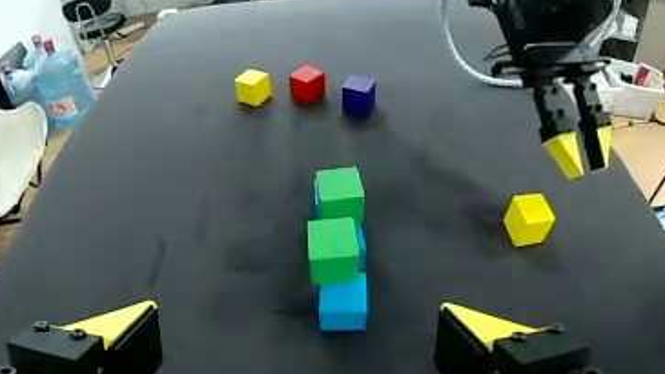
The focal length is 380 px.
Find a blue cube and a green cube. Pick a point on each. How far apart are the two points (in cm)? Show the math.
Blue cube: at (345, 298), depth ≈ 23.3 cm
Green cube: at (334, 243), depth ≈ 23.2 cm
Offset in the image plane ≈ 3.7 cm
Depth offset = 23.3 - 23.2 = 0.1 cm
Distance = √(offset in the image plane² + depth offset²) = √(3.7² + 0.1²) = 3.7 cm
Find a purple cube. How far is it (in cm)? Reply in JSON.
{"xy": [358, 88], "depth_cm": 41.0}
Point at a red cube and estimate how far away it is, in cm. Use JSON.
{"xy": [308, 83], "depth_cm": 43.1}
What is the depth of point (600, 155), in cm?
25.1
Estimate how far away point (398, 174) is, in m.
0.354
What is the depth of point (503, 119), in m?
0.407
